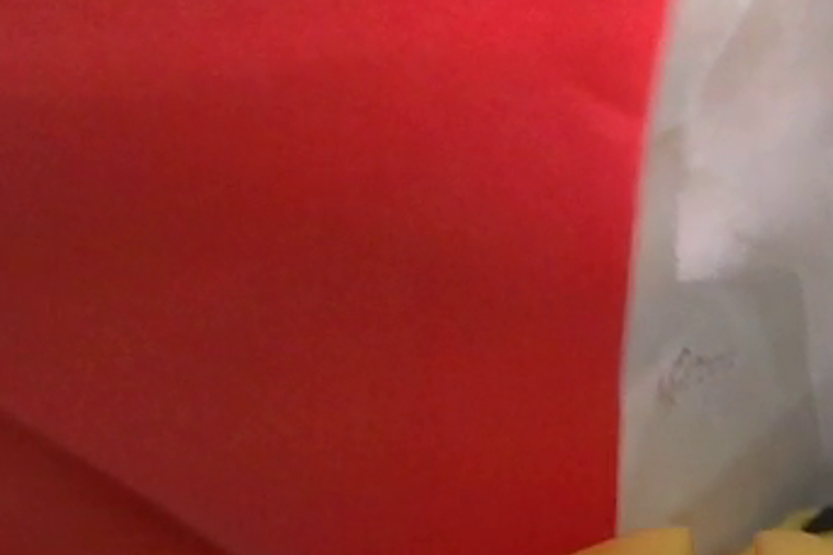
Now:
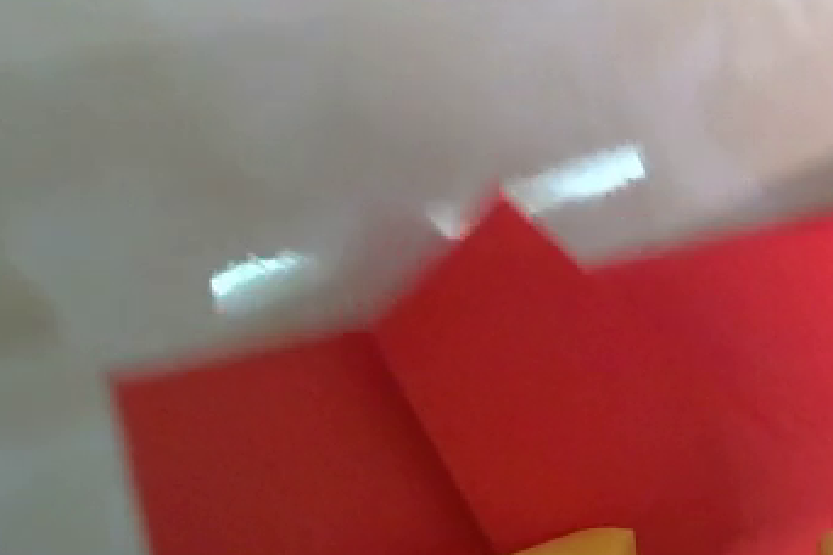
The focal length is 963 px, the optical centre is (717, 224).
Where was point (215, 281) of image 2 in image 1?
out of view
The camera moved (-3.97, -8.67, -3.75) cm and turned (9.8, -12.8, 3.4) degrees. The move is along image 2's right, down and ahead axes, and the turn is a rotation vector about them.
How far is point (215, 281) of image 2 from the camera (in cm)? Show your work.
Same point in image 1: out of view, so can't triangulate
Estimated depth: about 7.4 cm
